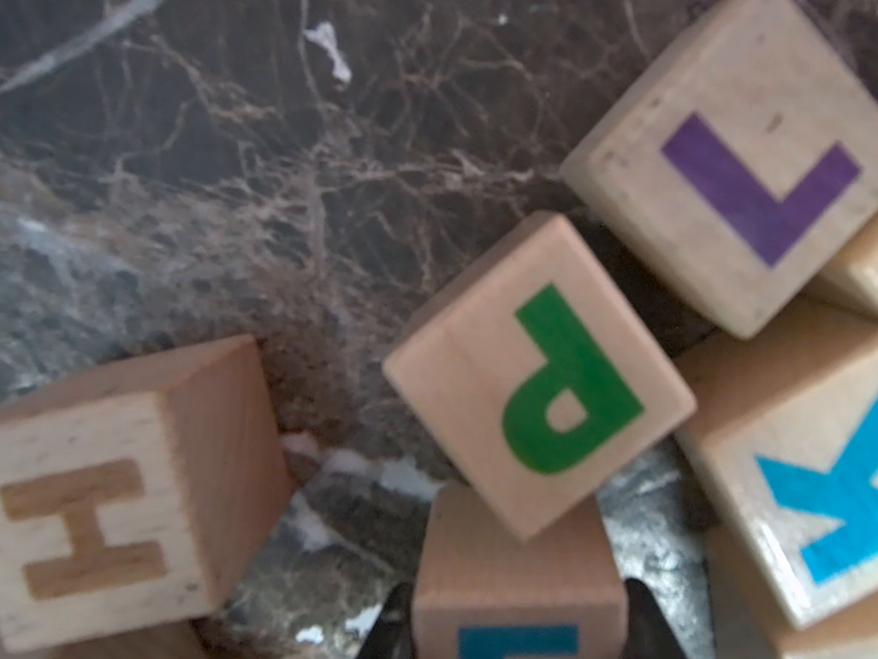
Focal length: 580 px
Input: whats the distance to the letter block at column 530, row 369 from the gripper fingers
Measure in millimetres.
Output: About 47 millimetres.
